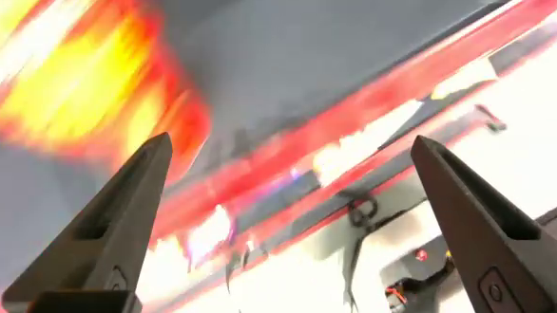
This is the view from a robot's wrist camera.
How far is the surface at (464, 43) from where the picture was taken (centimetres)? Measured from the camera, the surface at (464, 43) is 27 cm away.
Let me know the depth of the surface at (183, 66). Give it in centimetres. The camera is separated from the surface at (183, 66) by 29 cm.
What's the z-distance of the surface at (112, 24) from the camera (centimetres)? From the viewpoint of this photo, the surface at (112, 24) is 13 cm away.
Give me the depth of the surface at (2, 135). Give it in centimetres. The z-distance from the camera to the surface at (2, 135) is 29 cm.
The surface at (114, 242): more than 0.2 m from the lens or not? nope
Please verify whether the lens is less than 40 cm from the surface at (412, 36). yep
